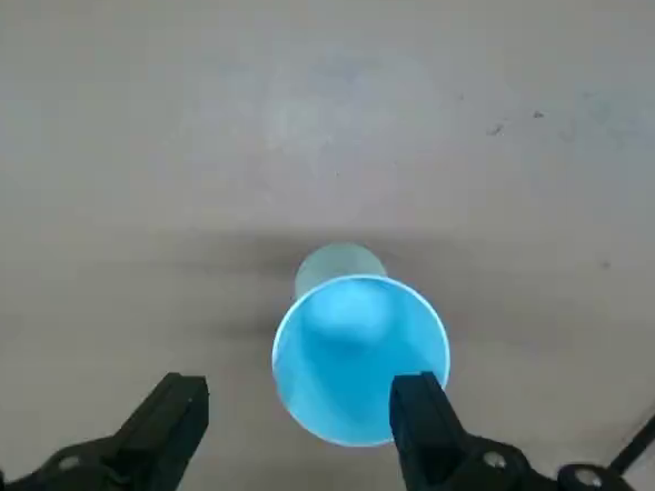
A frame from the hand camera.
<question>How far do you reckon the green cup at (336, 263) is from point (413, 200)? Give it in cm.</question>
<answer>I get 8.5 cm.</answer>
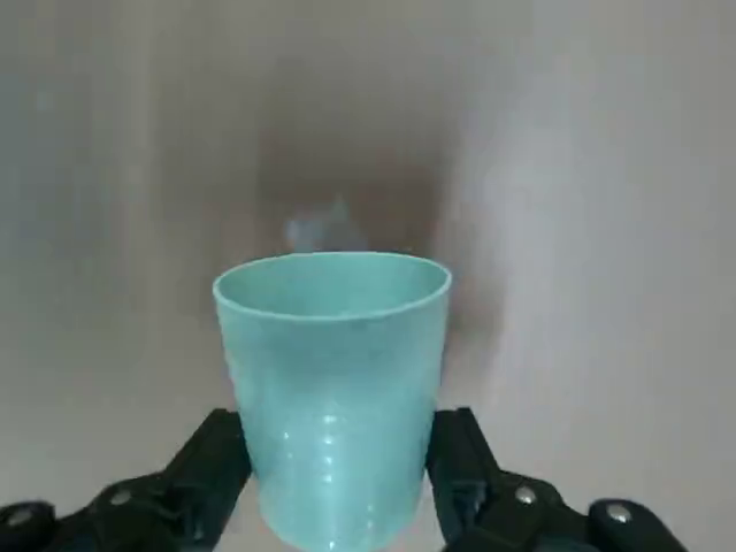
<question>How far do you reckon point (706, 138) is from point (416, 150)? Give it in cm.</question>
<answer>I get 11.3 cm.</answer>
